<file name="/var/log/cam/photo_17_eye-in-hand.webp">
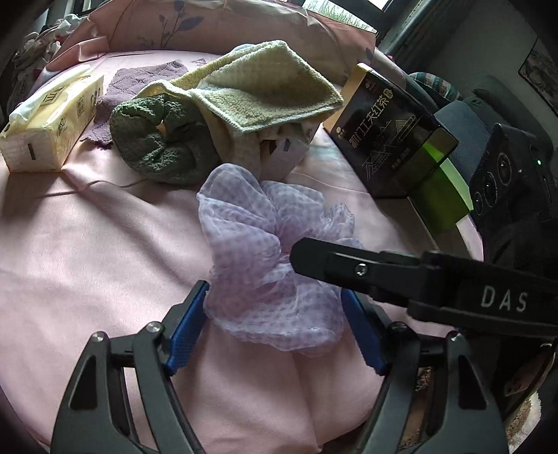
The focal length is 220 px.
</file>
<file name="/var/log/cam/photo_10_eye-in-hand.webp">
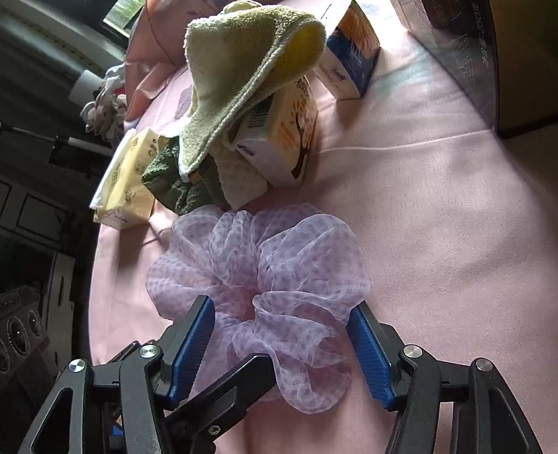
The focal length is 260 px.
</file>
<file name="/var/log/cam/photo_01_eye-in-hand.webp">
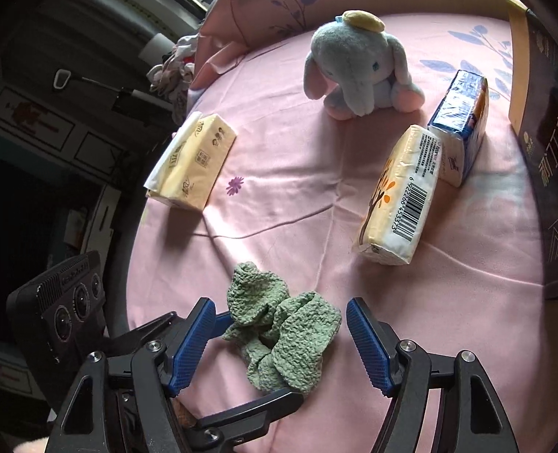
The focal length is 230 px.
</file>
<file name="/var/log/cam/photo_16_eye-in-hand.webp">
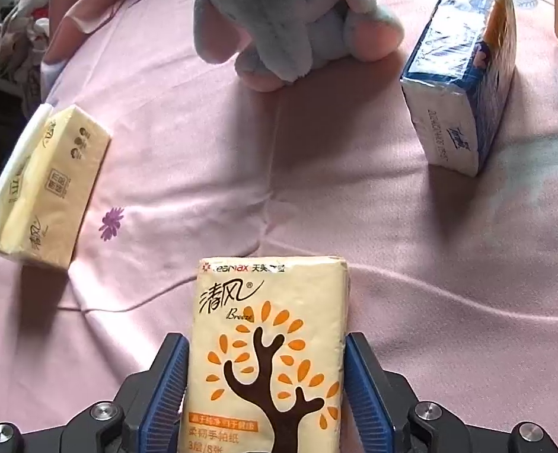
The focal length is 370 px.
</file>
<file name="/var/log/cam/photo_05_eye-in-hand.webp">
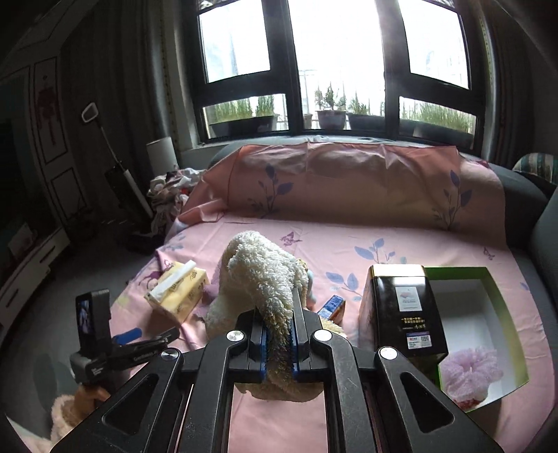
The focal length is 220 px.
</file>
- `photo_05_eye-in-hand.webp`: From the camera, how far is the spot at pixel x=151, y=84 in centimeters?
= 90.8
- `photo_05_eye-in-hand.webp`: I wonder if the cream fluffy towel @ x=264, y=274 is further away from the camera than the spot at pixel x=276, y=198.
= No
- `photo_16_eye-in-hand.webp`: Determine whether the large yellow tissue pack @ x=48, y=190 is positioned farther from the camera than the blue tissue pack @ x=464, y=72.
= Yes
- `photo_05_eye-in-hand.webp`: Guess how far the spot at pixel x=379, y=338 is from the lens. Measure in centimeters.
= 19.7
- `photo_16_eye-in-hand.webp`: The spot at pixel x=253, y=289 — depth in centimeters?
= 11.6
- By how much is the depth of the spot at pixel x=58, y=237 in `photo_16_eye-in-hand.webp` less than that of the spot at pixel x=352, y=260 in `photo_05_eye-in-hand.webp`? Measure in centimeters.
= 24.7
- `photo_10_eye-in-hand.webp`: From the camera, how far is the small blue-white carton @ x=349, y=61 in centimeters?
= 14.6
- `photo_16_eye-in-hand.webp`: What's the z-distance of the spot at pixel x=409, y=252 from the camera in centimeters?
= 13.3
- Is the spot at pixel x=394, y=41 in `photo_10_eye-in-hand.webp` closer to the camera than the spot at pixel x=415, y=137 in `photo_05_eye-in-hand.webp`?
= Yes
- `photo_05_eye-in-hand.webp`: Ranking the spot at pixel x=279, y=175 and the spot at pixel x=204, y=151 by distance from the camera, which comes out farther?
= spot at pixel x=204, y=151
